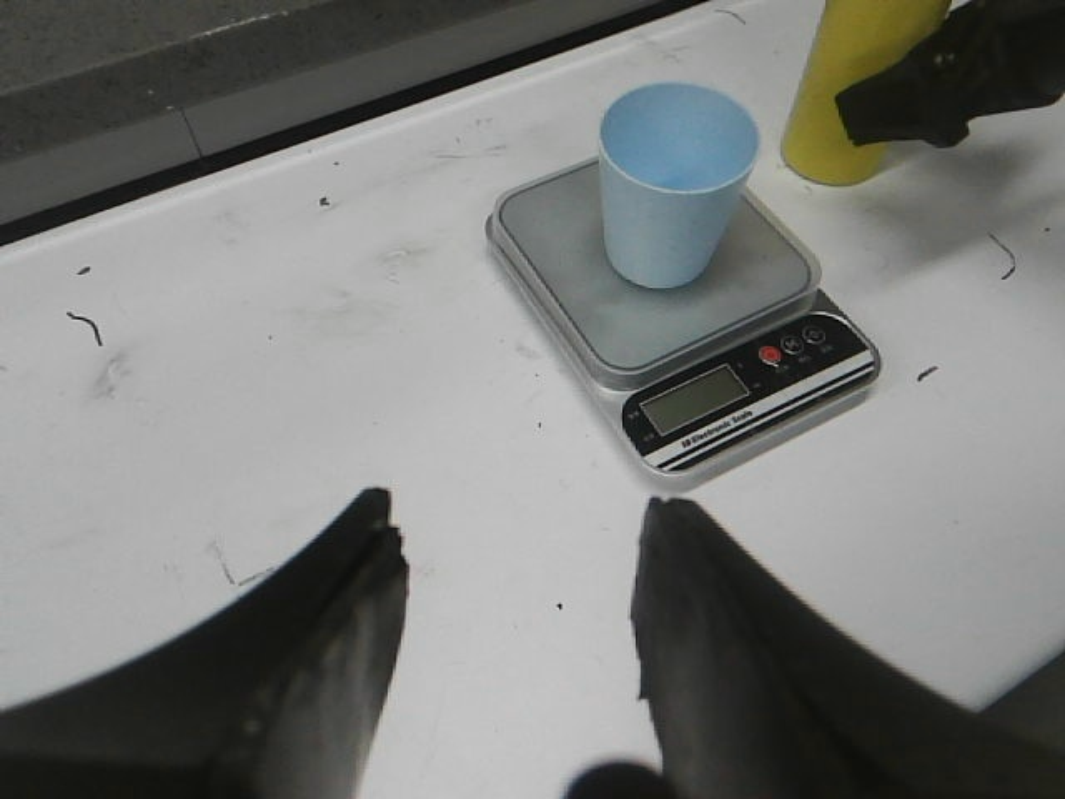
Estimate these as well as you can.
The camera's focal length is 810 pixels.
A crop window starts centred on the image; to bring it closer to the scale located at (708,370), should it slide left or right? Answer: right
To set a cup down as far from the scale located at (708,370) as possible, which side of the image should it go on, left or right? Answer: left
